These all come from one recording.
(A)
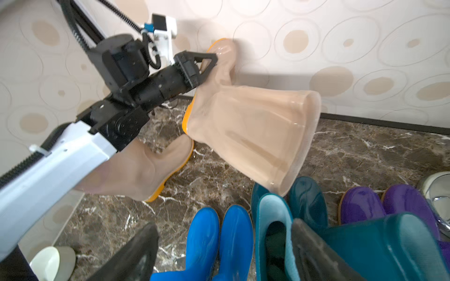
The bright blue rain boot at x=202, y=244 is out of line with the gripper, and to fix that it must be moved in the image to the right.
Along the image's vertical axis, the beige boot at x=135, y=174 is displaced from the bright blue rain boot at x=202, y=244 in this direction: up.
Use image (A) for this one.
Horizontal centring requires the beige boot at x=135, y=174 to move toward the right.
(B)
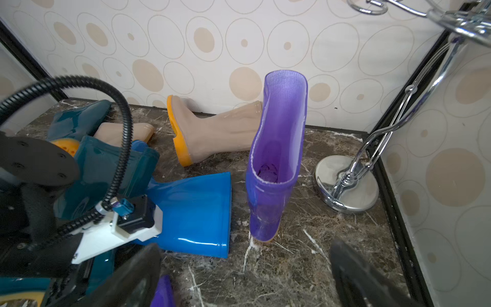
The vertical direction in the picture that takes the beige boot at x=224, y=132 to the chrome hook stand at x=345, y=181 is down.
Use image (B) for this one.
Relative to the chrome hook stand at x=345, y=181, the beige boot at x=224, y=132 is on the left in the image.
